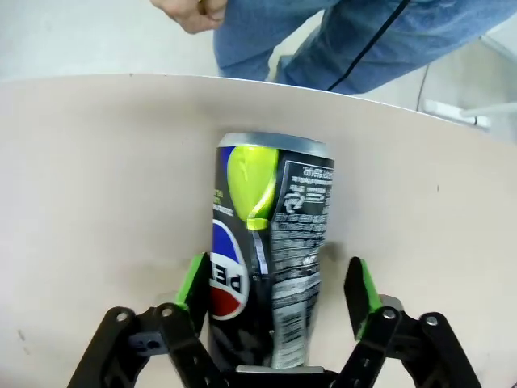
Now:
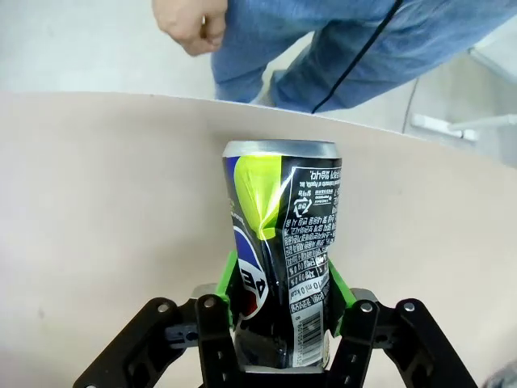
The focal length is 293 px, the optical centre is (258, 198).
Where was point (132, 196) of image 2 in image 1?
[113, 195]
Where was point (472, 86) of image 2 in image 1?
[484, 71]
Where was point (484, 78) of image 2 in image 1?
[495, 64]
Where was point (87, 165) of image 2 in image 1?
[61, 160]
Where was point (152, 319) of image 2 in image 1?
on the gripper
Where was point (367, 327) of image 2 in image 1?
on the gripper
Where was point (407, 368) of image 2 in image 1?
on the gripper
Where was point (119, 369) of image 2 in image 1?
on the gripper
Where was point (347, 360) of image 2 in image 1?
on the gripper
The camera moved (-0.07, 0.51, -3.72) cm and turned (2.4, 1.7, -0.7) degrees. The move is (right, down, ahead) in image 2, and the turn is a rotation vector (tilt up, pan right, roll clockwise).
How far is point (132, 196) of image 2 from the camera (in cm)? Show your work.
Same point in image 1: (113, 195)
Lens distortion: too large to triangulate
Depth ~ 18.3 cm
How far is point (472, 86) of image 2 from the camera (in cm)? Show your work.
Same point in image 1: (484, 71)
Lens distortion: too large to triangulate
Depth ~ 121.7 cm
